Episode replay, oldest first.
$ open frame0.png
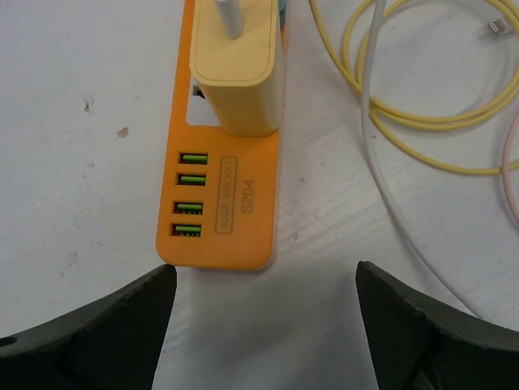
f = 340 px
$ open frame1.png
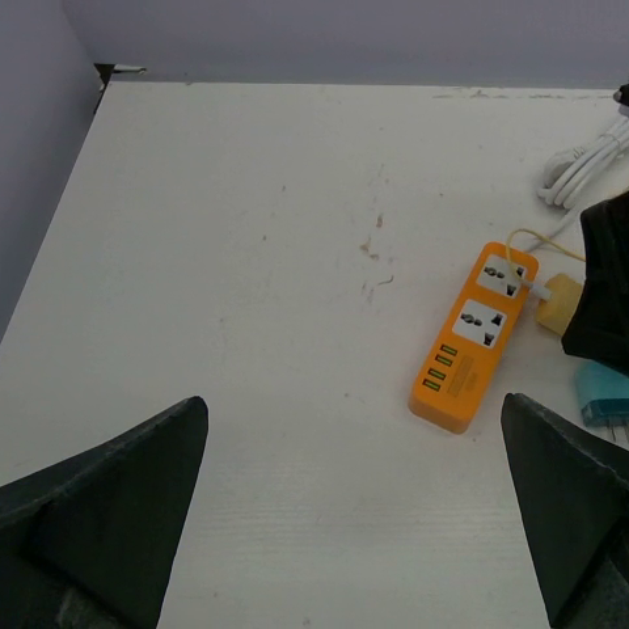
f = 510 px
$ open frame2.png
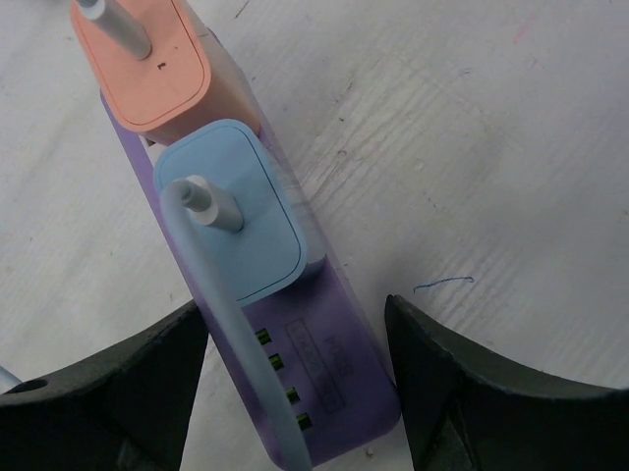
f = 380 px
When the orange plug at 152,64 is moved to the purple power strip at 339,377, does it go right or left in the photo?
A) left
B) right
B
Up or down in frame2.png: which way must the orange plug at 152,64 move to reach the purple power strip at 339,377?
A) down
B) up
A
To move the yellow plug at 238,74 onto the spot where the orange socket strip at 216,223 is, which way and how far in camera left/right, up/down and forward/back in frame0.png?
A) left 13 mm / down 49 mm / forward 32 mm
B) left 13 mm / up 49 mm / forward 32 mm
A
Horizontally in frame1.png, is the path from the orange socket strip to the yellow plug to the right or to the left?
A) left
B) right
B
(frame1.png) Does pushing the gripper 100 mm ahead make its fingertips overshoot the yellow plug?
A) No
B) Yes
A
